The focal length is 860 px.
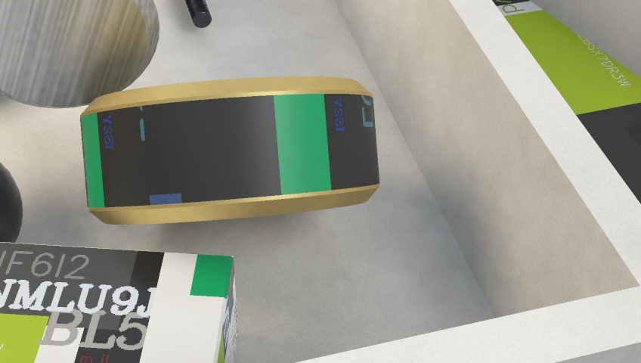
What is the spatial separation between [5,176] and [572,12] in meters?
0.24

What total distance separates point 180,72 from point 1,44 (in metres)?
0.12

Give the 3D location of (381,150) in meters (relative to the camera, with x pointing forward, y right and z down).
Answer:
(0.314, 0.022, -0.012)

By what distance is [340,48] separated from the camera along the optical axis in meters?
0.36

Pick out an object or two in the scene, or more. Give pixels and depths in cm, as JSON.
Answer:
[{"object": "can", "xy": [229, 149], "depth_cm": 21.1}]

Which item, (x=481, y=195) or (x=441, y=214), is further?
(x=441, y=214)

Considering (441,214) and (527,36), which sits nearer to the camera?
(441,214)

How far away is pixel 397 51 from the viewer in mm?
309

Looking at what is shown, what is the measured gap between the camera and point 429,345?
170 mm

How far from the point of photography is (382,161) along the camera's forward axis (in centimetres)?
31.0

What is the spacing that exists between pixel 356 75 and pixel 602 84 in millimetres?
101

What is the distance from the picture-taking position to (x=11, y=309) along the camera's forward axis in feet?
0.70

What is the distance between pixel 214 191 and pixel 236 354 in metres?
0.06

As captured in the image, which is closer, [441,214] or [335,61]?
[441,214]

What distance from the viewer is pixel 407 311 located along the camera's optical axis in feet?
0.86

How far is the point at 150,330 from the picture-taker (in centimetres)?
21.2

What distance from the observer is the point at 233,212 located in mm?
214

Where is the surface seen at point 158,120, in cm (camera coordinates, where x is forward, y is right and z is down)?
(21.3, -4.0, -1.5)
